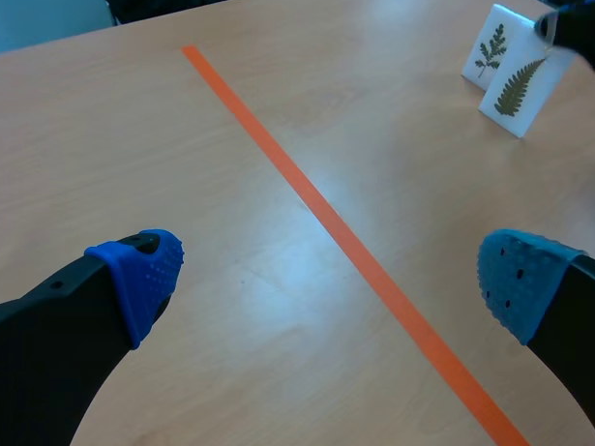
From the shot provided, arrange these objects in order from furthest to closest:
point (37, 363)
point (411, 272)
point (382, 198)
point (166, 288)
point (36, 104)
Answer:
1. point (36, 104)
2. point (382, 198)
3. point (411, 272)
4. point (166, 288)
5. point (37, 363)

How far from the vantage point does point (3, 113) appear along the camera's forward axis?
0.404m

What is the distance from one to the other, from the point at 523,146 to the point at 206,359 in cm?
38.3

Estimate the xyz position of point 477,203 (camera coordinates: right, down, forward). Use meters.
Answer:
(0.172, -0.019, 0.360)

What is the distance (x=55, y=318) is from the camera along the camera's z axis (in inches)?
2.74

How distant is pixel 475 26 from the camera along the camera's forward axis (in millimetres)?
524

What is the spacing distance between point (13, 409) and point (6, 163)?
0.395m

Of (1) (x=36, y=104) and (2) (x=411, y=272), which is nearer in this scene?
(2) (x=411, y=272)

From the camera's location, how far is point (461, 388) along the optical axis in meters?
0.271

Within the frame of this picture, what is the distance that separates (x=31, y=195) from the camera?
0.347 meters

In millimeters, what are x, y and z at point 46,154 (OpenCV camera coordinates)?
(-247, -68, 375)

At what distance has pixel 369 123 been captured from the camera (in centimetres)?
41.2

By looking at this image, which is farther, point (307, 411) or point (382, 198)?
point (382, 198)

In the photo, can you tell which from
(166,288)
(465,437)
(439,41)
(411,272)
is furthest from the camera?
(439,41)

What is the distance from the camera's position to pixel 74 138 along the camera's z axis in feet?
1.271

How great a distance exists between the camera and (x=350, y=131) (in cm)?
40.5

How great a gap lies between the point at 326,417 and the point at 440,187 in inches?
9.23

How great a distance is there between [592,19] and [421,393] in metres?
0.358

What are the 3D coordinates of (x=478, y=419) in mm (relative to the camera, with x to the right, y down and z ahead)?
(126, 137, 260)

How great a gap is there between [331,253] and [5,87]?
0.410m

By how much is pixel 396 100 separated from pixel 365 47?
10.1cm

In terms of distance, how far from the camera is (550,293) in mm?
84

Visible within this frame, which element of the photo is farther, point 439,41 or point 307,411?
point 439,41
